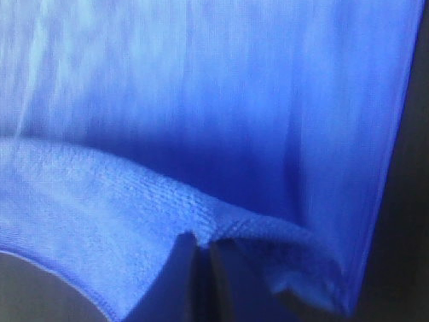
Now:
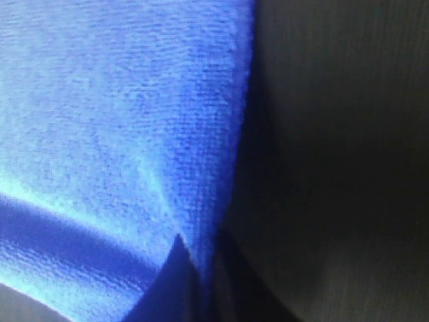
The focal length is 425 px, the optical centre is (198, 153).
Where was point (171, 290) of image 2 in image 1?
on the gripper
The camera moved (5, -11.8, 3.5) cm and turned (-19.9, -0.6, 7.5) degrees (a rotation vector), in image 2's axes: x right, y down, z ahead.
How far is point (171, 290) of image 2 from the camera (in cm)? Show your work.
Same point in image 1: it moves with the camera, so can't triangulate
Estimated depth ≈ 8.7 cm
